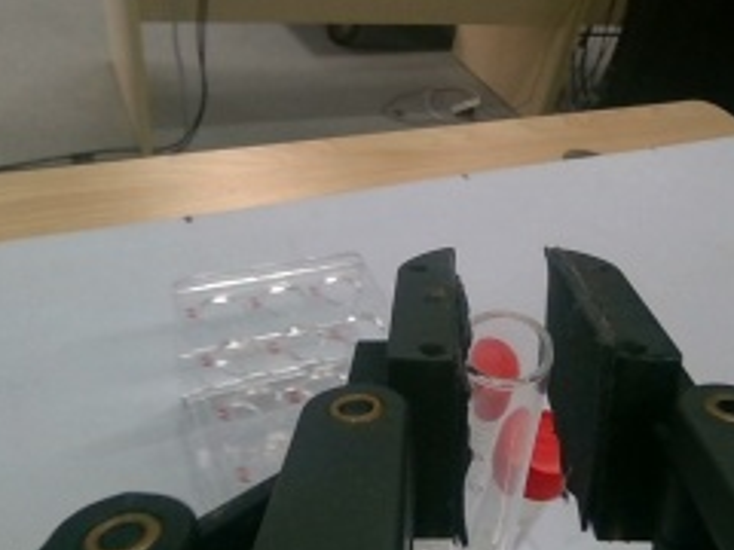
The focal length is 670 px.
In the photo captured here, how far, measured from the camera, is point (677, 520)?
2.83 inches

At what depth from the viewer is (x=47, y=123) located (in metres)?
1.74

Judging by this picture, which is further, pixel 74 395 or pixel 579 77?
pixel 579 77

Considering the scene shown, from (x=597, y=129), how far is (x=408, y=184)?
0.840ft

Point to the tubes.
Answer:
(536, 456)

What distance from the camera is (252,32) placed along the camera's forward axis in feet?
7.69

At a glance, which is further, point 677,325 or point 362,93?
point 362,93

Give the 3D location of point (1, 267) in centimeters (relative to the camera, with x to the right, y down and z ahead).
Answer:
(-18.9, -0.4, 36.5)

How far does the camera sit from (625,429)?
0.08 meters

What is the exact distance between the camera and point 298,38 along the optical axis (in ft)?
7.71

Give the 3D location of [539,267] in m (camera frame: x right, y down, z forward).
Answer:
(0.111, -0.005, 0.419)

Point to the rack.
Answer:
(258, 313)

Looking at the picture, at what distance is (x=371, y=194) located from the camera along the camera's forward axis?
0.46 metres

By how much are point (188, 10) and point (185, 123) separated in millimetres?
373

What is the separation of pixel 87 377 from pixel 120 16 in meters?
1.49

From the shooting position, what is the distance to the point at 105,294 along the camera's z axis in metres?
0.36

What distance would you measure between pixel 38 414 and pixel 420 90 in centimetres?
199.4

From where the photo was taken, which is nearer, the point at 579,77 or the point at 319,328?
the point at 319,328

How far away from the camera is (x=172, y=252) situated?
0.39 meters
